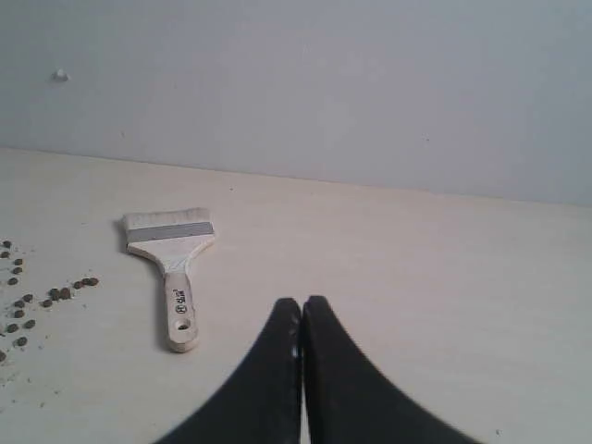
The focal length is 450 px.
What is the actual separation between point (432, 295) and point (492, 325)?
0.198ft

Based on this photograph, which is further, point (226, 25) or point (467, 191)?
point (467, 191)

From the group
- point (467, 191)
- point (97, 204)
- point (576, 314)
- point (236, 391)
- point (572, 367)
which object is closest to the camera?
point (236, 391)

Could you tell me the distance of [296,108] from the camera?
64.3 cm

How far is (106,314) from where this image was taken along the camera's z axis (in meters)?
0.411

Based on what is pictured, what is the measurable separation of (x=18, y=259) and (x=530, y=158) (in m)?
0.636

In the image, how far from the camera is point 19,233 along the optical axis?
51.2 centimetres

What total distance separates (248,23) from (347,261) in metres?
0.333

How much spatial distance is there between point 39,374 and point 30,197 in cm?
30.5

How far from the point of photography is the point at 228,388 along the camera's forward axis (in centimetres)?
7.7

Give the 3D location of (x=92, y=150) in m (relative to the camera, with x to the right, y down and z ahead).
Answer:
(-0.323, -0.086, 0.731)

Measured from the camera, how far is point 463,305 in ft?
1.486

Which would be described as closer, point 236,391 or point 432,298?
point 236,391

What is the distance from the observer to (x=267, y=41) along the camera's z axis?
0.603 m

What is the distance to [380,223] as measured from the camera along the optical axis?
1.929ft

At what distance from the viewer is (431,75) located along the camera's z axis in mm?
590

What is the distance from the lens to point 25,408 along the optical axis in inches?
12.77

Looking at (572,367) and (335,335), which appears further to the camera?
(572,367)

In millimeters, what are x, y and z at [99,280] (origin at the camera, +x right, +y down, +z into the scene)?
(-192, 75, 452)

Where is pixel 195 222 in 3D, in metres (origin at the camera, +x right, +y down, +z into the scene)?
(-0.122, 0.023, 0.559)

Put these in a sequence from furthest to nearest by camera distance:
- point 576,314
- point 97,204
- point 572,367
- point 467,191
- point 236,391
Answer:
point 467,191, point 97,204, point 576,314, point 572,367, point 236,391

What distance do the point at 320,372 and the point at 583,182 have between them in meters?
0.684

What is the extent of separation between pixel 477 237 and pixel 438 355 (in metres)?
0.227
